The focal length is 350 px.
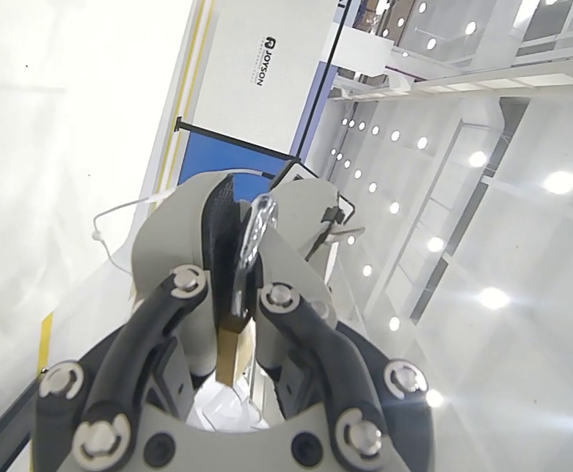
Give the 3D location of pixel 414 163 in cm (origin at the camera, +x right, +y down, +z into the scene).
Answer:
(398.4, -229.7, 1134.1)

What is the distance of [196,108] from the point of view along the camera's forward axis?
3.083 m

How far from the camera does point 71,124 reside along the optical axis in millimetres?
335

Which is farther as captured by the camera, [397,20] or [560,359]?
[397,20]

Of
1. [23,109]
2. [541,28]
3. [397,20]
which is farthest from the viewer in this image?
[397,20]

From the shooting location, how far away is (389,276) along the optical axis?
11.348 m

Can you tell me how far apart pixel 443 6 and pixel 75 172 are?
43.235ft

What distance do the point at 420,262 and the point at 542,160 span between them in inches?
155.23

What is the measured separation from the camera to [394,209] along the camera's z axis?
38.286 ft

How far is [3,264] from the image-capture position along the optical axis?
0.308 meters

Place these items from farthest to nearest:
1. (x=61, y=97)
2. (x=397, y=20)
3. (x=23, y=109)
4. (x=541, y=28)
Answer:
(x=397, y=20) → (x=541, y=28) → (x=61, y=97) → (x=23, y=109)

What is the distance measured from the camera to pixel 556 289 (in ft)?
24.594

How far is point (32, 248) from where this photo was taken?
1.151ft

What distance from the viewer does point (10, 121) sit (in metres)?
0.247

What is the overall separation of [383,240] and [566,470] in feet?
22.455

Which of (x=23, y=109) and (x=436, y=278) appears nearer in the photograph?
(x=23, y=109)

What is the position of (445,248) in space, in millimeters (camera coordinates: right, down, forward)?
(4349, 336, 10201)

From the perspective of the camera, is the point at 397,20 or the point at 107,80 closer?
the point at 107,80

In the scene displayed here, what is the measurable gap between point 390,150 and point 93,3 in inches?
506.01

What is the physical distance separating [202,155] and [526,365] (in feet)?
25.377

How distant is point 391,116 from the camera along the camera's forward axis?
40.838 ft

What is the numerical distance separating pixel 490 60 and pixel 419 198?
3998mm

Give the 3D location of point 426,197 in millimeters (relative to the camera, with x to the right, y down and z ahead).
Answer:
(4114, -1150, 10798)
